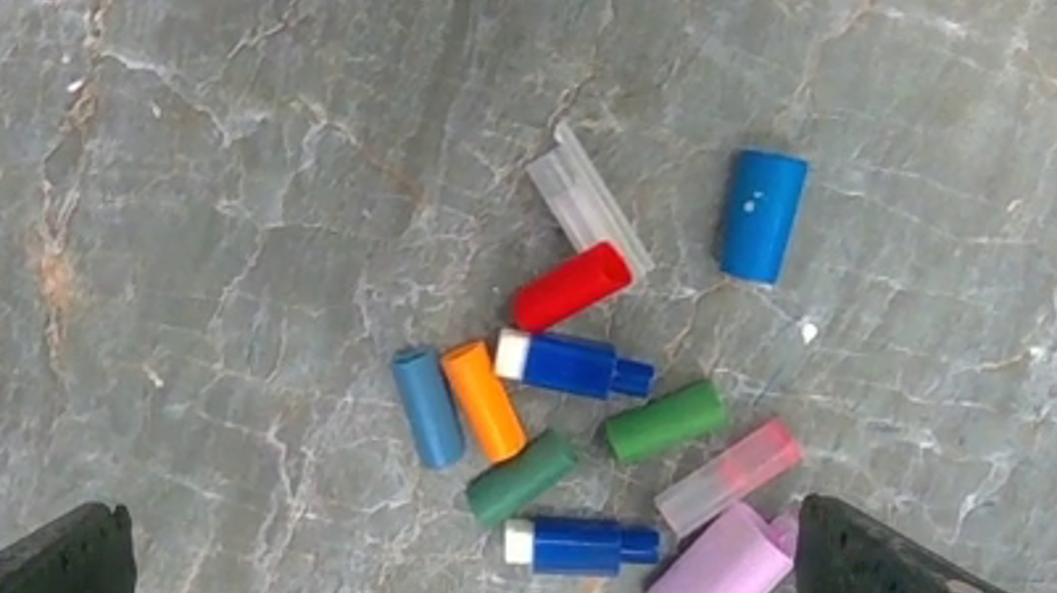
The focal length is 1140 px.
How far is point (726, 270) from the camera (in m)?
0.283
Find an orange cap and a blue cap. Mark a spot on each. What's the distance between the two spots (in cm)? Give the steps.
Orange cap: pixel (467, 365), depth ≈ 29.4 cm
Blue cap: pixel (771, 172), depth ≈ 27.5 cm
Difference in the image plane ≈ 8.7 cm
Depth difference = 29.4 − 27.5 = 1.9 cm
Total distance = √(difference in the image plane² + depth difference²) = √(8.7² + 1.9²) = 8.9 cm
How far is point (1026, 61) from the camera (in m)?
0.275
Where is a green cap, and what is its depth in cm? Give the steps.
Location: (676, 417)
Edge pixels: (613, 445), (720, 401)
Size in the image = √((720 − 613)² + (445 − 401)²) = 116 px
Actual size ≈ 3.0 cm
Depth = focal length × actual size / size in the image = 1140 × 3.0 / 116 = 29.5 cm
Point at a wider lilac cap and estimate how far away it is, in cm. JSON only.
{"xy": [739, 560], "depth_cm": 29.2}
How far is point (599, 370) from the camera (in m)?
0.290
